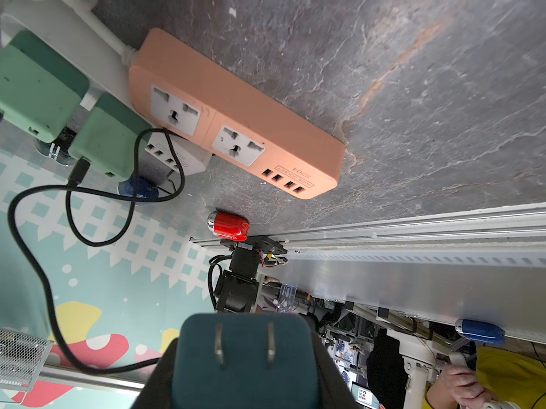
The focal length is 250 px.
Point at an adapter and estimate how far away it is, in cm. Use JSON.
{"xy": [196, 100], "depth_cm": 15.9}
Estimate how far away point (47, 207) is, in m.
0.665
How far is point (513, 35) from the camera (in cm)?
10.4
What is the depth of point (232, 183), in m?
0.326
